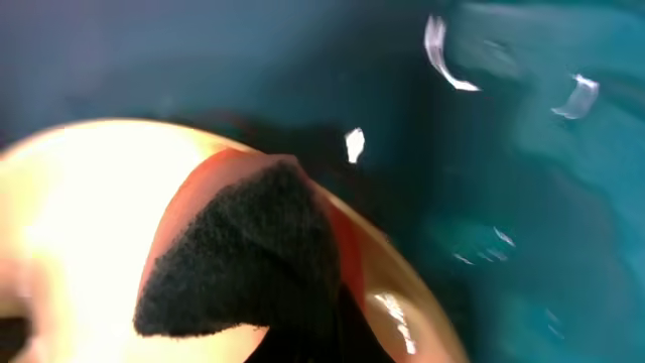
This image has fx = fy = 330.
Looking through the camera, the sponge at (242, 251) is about 0.07 metres away.
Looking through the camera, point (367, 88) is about 0.09 metres away.
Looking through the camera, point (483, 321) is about 0.10 metres away.
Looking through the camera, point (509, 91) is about 0.08 metres away.
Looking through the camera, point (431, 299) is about 0.10 metres away.
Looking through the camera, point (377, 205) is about 0.10 metres away.
